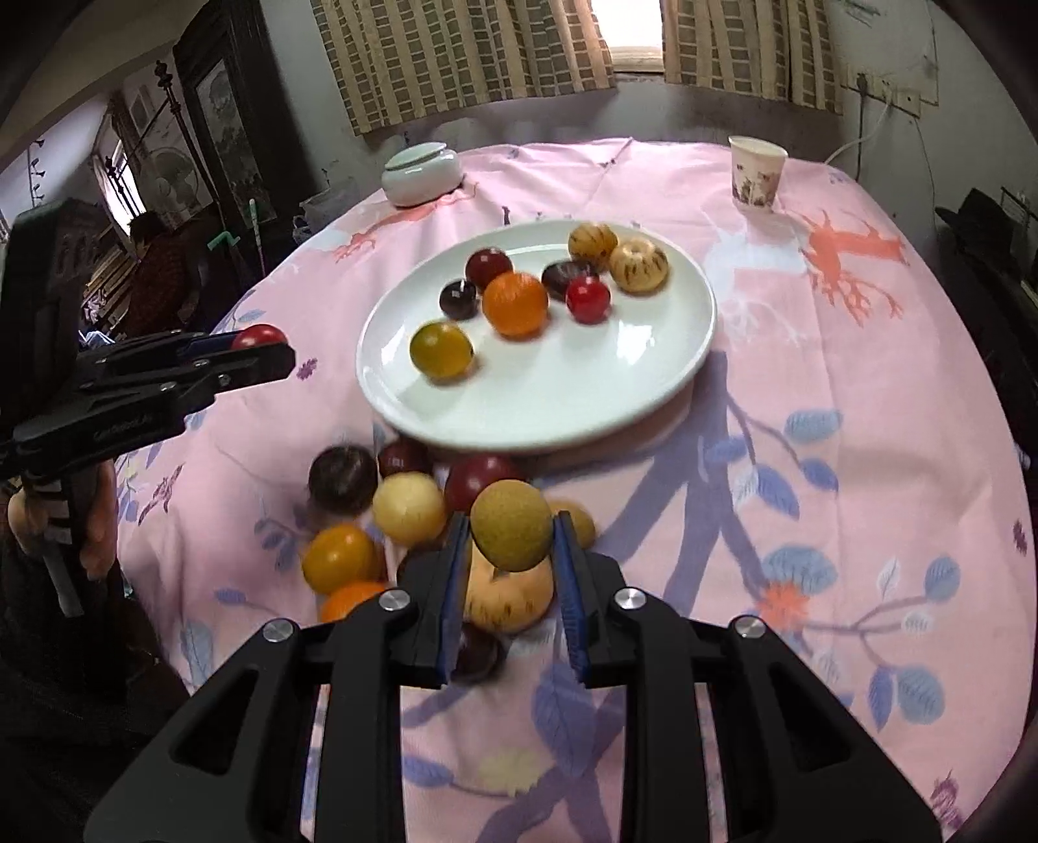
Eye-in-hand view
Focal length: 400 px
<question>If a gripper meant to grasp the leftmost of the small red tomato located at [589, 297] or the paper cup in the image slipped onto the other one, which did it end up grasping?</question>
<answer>the paper cup</answer>
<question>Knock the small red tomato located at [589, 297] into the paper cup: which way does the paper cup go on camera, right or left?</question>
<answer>right</answer>
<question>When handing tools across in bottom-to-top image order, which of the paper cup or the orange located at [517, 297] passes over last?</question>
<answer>the paper cup</answer>
